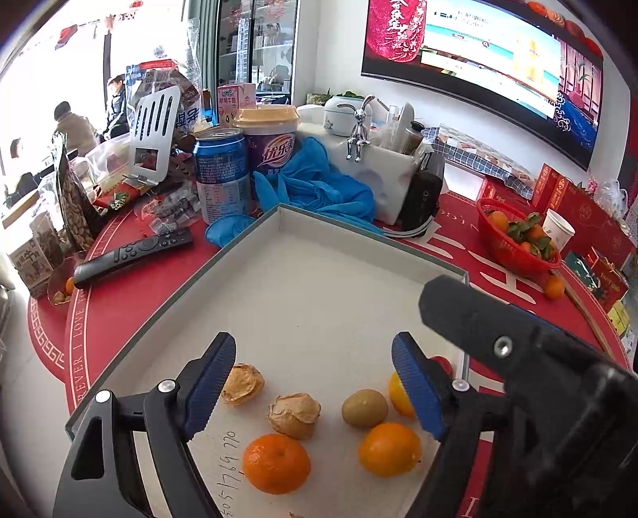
Prompt: Pick the farther one: the mandarin seen at 276,463 or the kiwi seen at 365,407. Tell me briefly.
Response: The kiwi lies farther out.

Prompt: Which is further off, the surface at 316,432 or the surface at 287,125? Tell me briefly.
Response: The surface at 287,125, I'd say.

Prompt: Does the blue can seen at 221,175 or the surface at 115,175 sit farther from the camera? Tell me briefly.
Response: The surface at 115,175 is more distant.

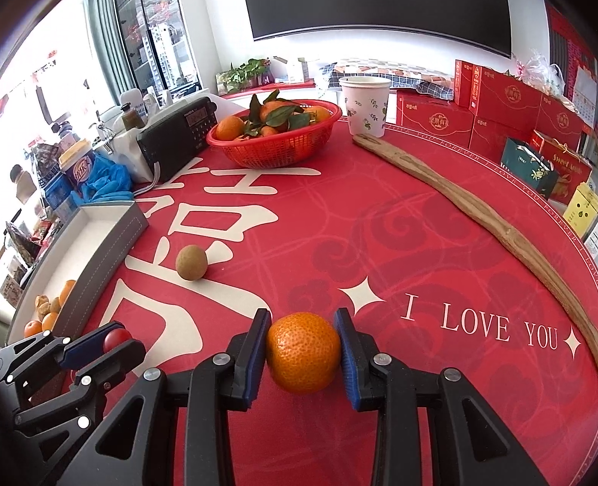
Prompt: Pick the farther one: the surface at 337,300 or the red tablecloth seen at 434,230. Tell me briefly.
Response: The red tablecloth seen at 434,230 lies farther out.

Prompt: Which is further off, the surface at 451,195 or the surface at 112,325? Tell me briefly.
Response: The surface at 451,195, I'd say.

Prompt: Does the surface at 215,297 or the surface at 249,423 sit farther from the camera? Tell me briefly.
Response: The surface at 215,297 is more distant.

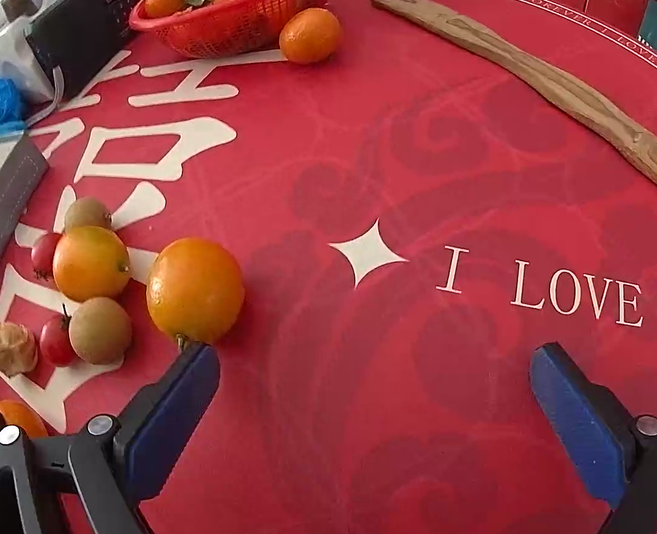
Prompt: Pick the farther one: the long wooden stick seen at 602,112 or the surface at 541,456. Tell me briefly.
Response: The long wooden stick seen at 602,112 lies farther out.

Prompt: Which is further off, the red cloth seen at 432,185 or the surface at 271,358? Tell me briefly.
Response: The red cloth seen at 432,185, I'd say.

